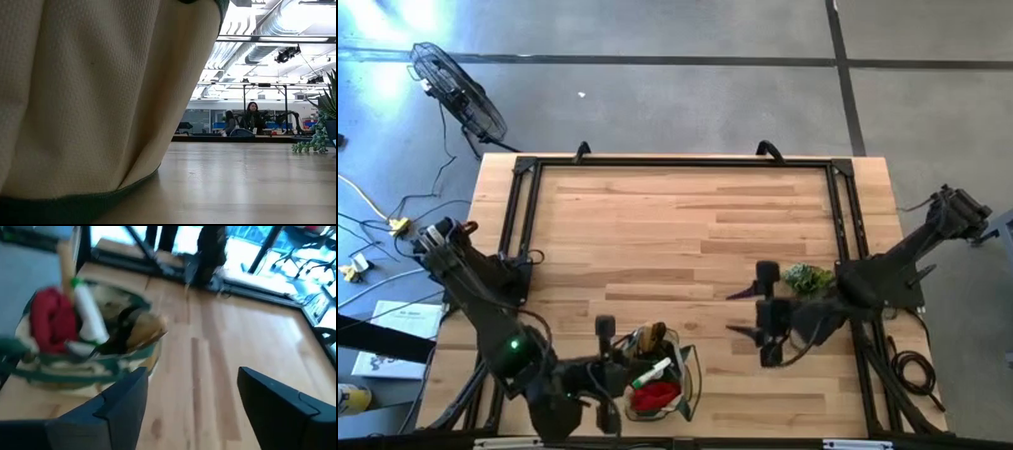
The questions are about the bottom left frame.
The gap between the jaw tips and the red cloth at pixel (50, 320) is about 23.3 centimeters.
